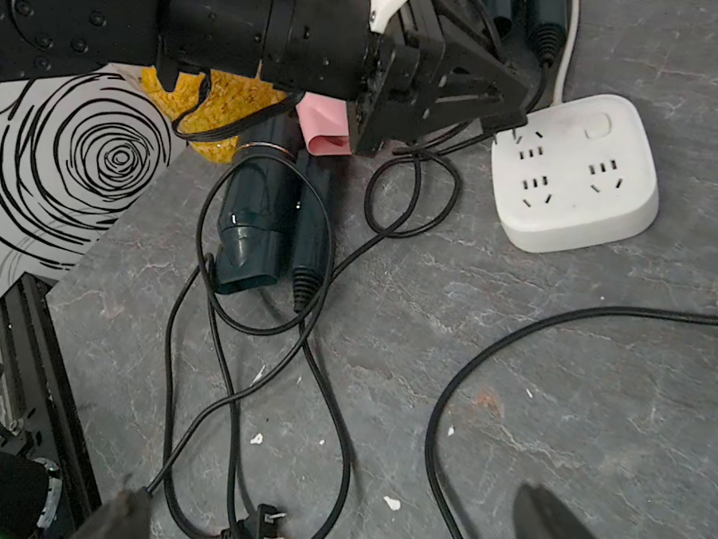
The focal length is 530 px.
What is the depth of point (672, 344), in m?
0.299
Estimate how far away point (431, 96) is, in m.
0.291
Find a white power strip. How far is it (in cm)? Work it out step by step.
Position in the image: (574, 167)
Edge pixels: (557, 105), (588, 245)
Span in the image = sqrt((588 - 557)^2 + (245 - 105)^2) = 143 px
Actual span: about 10.0 cm
Depth = focal length * actual span / span in the image = 530 * 10.0 / 143 = 37.1 cm
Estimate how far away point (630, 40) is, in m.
0.423
